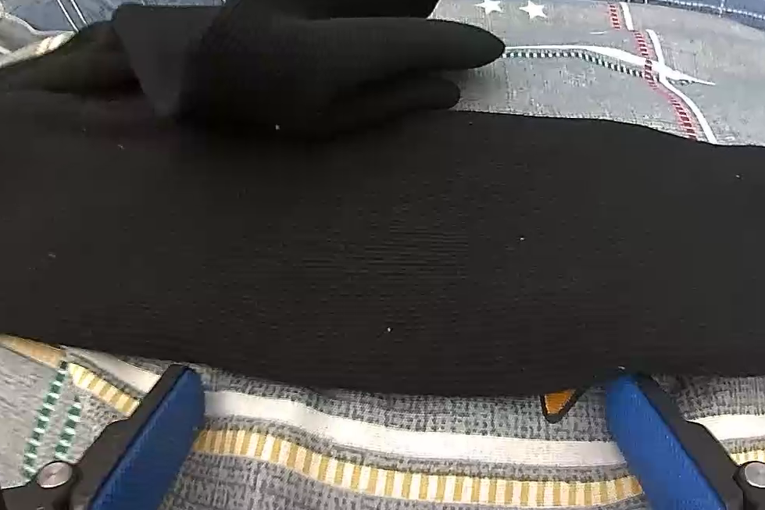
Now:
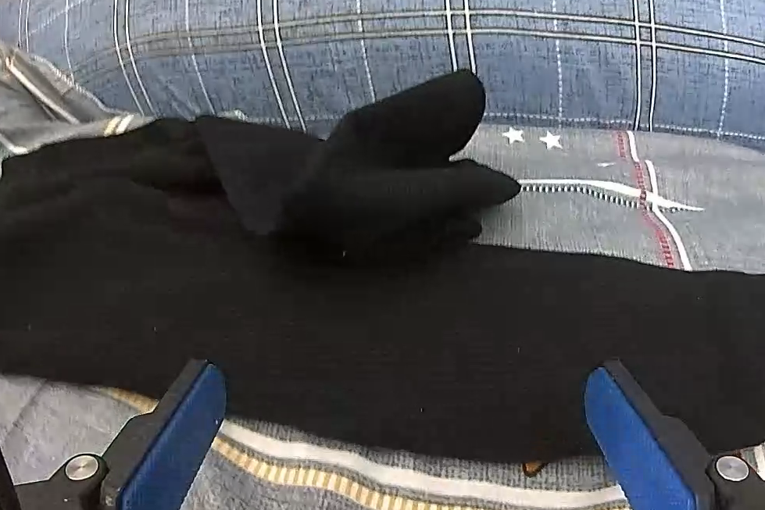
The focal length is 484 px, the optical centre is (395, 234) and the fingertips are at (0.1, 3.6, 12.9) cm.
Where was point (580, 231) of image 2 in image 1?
[580, 98]
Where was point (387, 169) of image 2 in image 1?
[323, 18]
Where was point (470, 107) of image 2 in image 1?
out of view
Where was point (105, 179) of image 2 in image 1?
[15, 94]
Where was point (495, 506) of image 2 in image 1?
[506, 471]
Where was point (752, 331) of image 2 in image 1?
out of view
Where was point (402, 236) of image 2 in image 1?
[354, 100]
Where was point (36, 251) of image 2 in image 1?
out of view
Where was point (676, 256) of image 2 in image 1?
[697, 128]
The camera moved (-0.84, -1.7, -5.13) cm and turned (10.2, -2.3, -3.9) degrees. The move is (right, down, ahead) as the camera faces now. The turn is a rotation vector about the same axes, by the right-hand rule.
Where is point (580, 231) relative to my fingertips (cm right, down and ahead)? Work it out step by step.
In image 1: (580, 98)
Lens distortion: too large to triangulate
Depth ≈ 25.9 cm
Right of the camera ≈ 10.5 cm
Down from the camera ≈ -0.2 cm
From the fingertips = (right, down, depth) − fingertips = (10.5, -0.2, 25.9) − (0.1, 3.6, 12.9) = (10.4, -3.8, 13.0) cm
Between the fingers? no
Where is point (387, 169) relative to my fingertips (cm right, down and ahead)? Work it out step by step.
In image 1: (323, 18)
Lens distortion: too large to triangulate
Depth ≈ 21.1 cm
Right of the camera = (x − centre x) × depth / focal length = (387 − 395) × 21.1 / 484 = -0.3 cm
Down from the camera = (y − centre y) × depth / focal length = (169 − 234) × 21.1 / 484 = -2.8 cm
From the fingertips = (right, down, depth) − fingertips = (-0.3, -2.8, 21.1) − (0.1, 3.6, 12.9) = (-0.4, -6.4, 8.2) cm
Between the fingers? no
